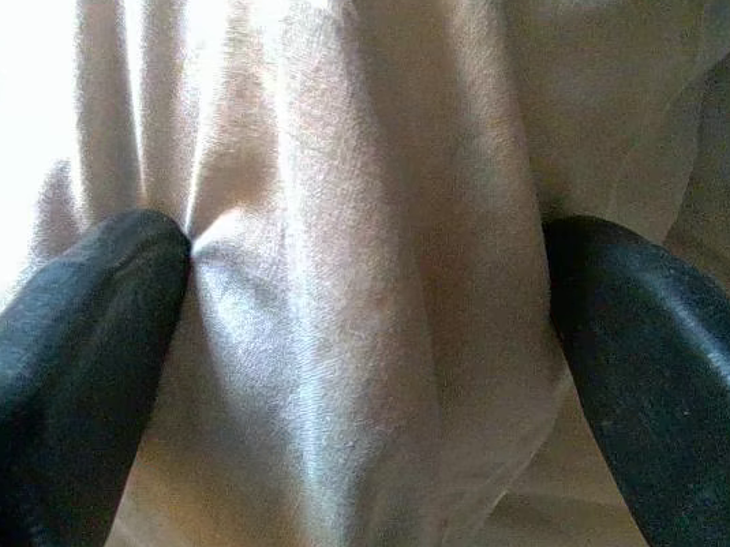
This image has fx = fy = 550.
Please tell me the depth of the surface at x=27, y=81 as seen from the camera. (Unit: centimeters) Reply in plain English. Looks like 9.0 centimetres.
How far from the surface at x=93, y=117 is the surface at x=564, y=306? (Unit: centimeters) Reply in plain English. It comes to 8.2 centimetres.
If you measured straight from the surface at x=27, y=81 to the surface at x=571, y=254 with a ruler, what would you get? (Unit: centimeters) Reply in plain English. Around 9.3 centimetres.
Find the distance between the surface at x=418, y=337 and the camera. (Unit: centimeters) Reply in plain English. Somewhere near 7.5 centimetres.
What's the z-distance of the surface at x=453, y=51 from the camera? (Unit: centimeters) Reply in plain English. Depth: 7.6 centimetres.
